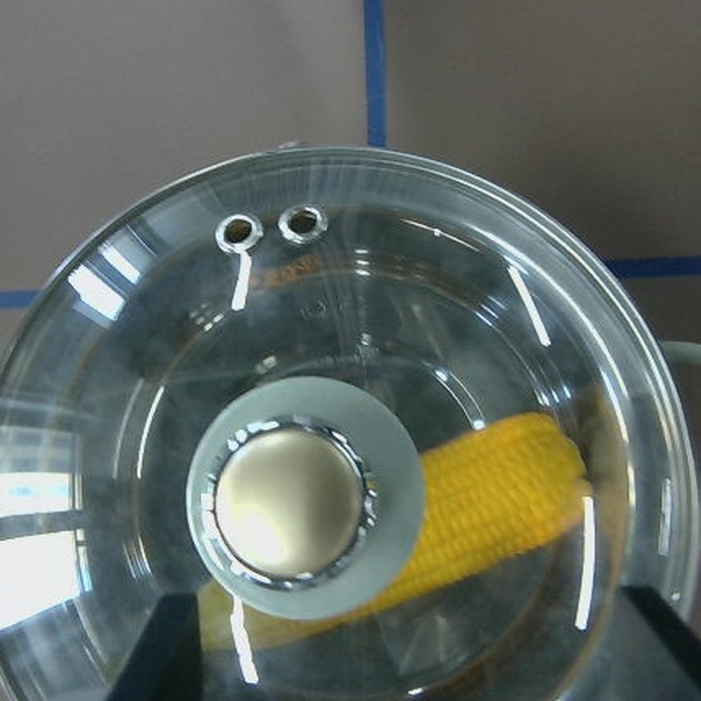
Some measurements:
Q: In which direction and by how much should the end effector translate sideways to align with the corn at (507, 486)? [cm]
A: It comes to 4.8 centimetres right.
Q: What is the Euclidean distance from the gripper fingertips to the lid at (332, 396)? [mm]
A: 71 millimetres, roughly.
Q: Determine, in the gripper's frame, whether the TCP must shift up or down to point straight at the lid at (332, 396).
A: Shift up.
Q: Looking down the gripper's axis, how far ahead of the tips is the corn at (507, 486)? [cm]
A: That'd be 12.3 centimetres.
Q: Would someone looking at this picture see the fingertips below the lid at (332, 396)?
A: Yes.
